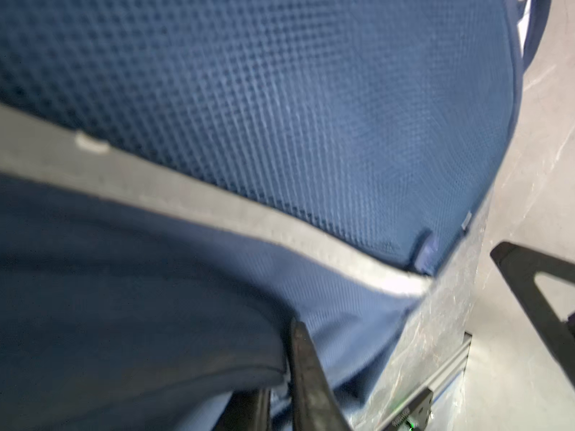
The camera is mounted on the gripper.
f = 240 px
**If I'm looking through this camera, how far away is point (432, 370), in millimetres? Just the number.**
426

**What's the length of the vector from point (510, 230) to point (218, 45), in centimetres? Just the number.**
65.4

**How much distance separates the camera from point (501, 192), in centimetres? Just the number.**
50.8

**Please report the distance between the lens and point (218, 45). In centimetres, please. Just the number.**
4.6

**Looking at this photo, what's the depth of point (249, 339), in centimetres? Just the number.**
7.5

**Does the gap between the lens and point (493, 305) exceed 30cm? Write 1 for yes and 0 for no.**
1

